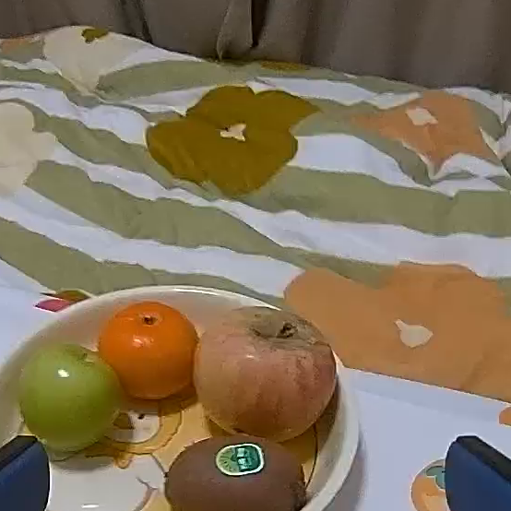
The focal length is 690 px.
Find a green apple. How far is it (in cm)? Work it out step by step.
Position in the image: (70, 396)
Endpoints: (28, 357), (105, 433)
Apparent size = √((105 - 28)² + (433 - 357)²) = 108 px
Physical size ≈ 5.6 cm
Distance from the camera = focal length · physical size / apparent size = 690 · 5.6 / 108 = 35.8 cm
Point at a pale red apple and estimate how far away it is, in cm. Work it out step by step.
Position in the image: (265, 366)
Endpoints: (195, 357), (334, 387)
Apparent size = √((334 - 195)² + (387 - 357)²) = 142 px
Physical size ≈ 7.1 cm
Distance from the camera = focal length · physical size / apparent size = 690 · 7.1 / 142 = 34.5 cm
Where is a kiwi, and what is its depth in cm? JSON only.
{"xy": [233, 487], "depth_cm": 29.8}
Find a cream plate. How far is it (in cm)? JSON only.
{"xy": [126, 462], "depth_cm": 35.1}
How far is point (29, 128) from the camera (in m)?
1.064
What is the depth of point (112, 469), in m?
0.347
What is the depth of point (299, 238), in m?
0.844
